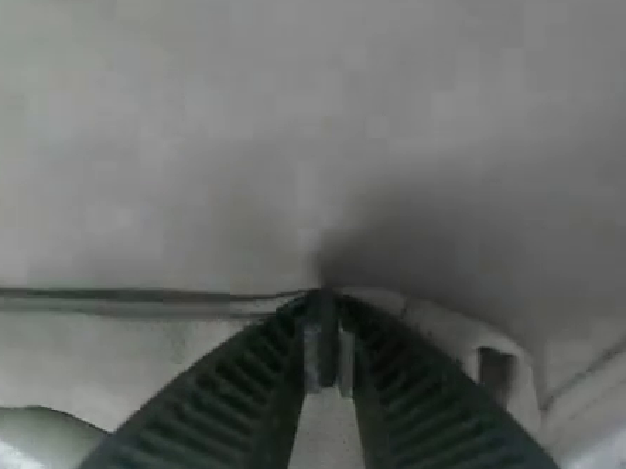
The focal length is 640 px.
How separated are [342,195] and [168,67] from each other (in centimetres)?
3.8

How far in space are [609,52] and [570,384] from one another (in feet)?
0.222

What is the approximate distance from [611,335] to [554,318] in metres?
0.012

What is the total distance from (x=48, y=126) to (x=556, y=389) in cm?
11.0

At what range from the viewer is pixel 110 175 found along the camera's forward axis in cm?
12.3

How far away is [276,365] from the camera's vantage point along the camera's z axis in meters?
0.108

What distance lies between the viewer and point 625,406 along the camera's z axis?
126 millimetres

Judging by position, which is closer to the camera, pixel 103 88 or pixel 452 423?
pixel 452 423

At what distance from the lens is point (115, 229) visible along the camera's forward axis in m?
0.128

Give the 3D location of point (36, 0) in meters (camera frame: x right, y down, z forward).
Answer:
(-0.046, -0.039, 0.109)

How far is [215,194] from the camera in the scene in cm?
12.1

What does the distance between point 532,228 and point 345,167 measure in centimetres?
3.5

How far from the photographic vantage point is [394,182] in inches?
4.41

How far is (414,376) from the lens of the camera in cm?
10.4

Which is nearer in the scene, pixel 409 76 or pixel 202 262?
pixel 409 76

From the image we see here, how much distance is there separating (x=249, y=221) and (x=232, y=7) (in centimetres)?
3.9

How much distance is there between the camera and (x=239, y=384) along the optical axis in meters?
0.103

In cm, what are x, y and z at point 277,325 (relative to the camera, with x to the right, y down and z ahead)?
(-0.6, 1.6, 11.7)

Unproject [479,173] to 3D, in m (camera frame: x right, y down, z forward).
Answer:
(0.029, -0.011, 0.108)

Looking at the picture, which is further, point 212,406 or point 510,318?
point 510,318

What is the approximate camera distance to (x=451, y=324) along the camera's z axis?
124 millimetres
